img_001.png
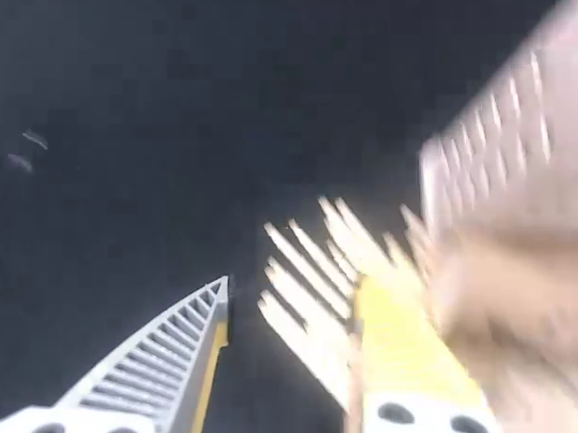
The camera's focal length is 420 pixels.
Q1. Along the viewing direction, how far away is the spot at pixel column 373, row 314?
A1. 107 millimeters

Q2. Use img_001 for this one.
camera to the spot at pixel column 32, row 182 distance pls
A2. 275 millimeters

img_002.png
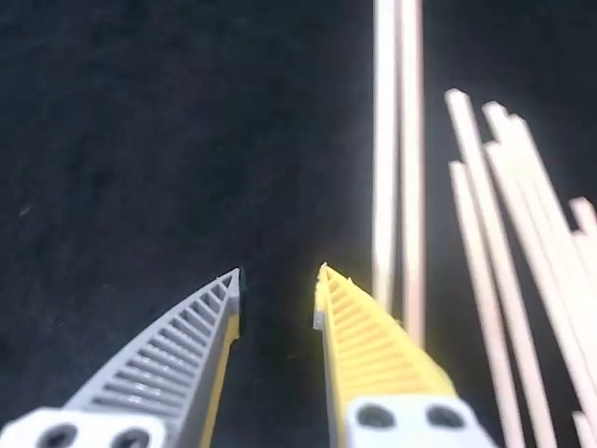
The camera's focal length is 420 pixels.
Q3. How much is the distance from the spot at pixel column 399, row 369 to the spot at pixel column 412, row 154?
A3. 93 millimeters

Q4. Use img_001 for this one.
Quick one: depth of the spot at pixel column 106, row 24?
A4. 293 millimeters

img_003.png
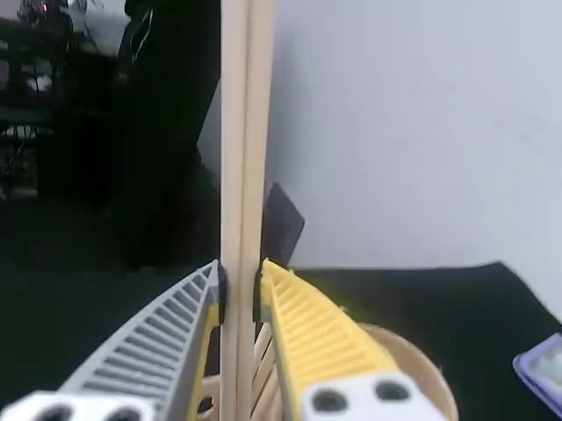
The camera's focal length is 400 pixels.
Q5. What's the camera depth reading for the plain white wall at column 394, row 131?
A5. 912 millimeters

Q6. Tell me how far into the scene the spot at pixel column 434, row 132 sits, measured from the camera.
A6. 827 millimeters

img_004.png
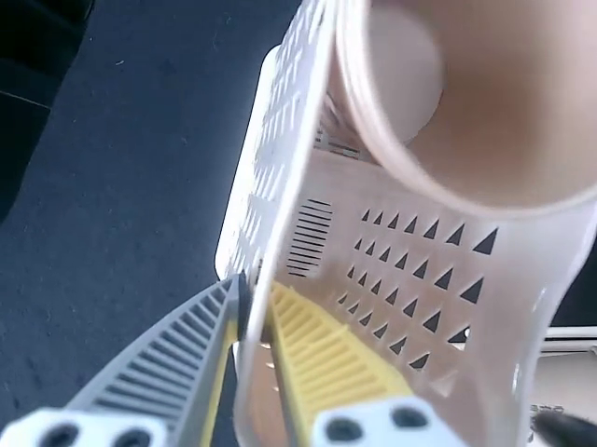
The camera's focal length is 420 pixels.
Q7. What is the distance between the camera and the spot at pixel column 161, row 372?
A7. 88 millimeters

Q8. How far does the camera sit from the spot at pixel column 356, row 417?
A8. 75 millimeters

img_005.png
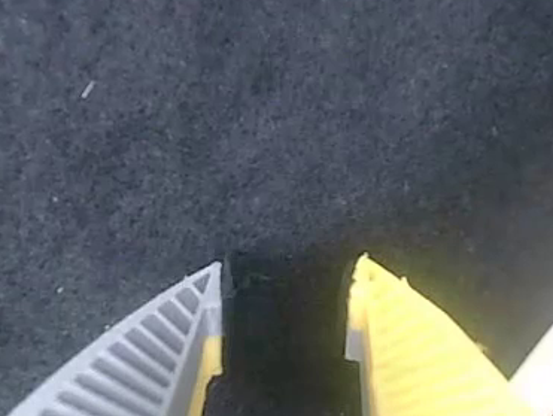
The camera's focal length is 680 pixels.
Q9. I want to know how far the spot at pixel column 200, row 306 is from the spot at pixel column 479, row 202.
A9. 51 millimeters

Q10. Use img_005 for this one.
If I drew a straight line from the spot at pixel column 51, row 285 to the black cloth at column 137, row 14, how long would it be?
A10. 50 millimeters

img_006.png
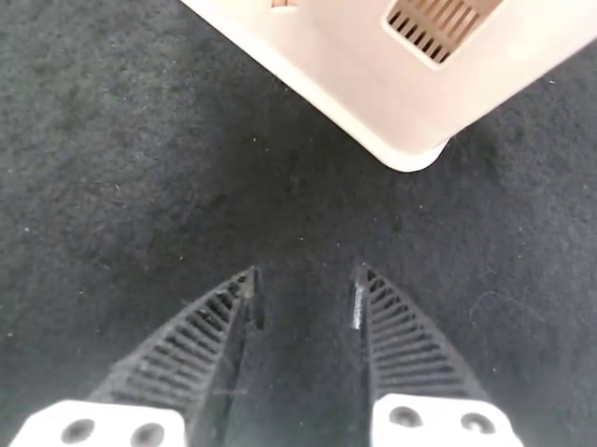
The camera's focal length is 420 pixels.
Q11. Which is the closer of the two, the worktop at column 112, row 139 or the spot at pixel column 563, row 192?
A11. the worktop at column 112, row 139

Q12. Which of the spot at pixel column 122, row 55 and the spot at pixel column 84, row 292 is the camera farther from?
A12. the spot at pixel column 122, row 55

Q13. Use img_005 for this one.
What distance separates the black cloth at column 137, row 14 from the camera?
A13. 109 millimeters

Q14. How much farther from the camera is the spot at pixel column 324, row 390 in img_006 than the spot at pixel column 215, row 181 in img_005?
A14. 34 millimeters

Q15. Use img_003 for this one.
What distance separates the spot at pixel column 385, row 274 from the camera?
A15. 591 millimeters

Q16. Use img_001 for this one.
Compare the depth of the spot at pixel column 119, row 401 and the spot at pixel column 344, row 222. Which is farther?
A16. the spot at pixel column 344, row 222

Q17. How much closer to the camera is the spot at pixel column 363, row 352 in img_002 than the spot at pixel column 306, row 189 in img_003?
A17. 1096 millimeters

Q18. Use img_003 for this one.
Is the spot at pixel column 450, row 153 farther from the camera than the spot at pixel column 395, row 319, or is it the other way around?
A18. the spot at pixel column 450, row 153

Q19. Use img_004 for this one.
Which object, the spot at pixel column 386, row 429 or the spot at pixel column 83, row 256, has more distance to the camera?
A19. the spot at pixel column 83, row 256

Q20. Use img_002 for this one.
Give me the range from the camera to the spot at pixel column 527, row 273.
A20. 153 millimeters

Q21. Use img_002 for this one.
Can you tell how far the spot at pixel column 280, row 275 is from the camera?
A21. 155 millimeters

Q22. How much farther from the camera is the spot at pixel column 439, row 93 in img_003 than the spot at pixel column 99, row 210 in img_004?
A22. 408 millimeters

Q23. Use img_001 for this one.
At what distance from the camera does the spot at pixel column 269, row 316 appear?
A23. 256 millimeters

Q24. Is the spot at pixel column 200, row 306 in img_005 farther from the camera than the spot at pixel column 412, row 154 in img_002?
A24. nope

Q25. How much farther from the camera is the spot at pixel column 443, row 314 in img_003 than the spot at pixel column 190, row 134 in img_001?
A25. 272 millimeters

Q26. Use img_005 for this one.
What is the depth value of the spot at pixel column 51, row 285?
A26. 124 millimeters

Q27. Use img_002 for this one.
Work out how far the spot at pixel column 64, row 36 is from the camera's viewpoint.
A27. 170 millimeters

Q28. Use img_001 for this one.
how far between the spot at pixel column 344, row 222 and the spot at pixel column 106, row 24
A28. 215 millimeters

